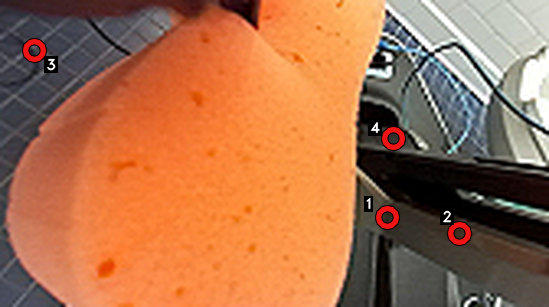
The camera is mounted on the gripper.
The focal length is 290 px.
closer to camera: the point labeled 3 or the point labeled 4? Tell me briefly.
The point labeled 4, by the look of it.
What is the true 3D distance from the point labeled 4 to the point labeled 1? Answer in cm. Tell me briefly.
Roughly 16.2 cm.
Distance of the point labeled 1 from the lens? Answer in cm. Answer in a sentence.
The camera is 24.3 cm from the point labeled 1.
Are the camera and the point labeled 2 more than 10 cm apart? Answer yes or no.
Yes
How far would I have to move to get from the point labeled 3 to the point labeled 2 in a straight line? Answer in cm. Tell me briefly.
79.2 cm or so.
